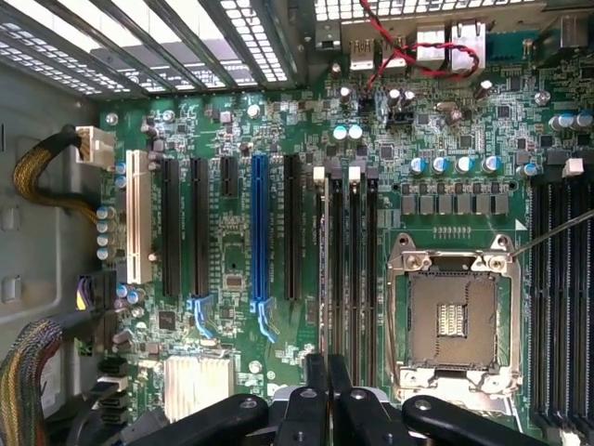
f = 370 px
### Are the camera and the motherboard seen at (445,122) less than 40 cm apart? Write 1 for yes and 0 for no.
1

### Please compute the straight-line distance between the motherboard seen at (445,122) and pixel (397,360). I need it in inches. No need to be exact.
That's roughly 6 in.

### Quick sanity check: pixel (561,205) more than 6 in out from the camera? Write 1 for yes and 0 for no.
1

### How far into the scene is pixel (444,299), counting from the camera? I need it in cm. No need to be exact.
The depth is 22 cm.

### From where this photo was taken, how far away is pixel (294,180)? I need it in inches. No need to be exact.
About 9 in.

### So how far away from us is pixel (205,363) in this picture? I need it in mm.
About 234 mm.

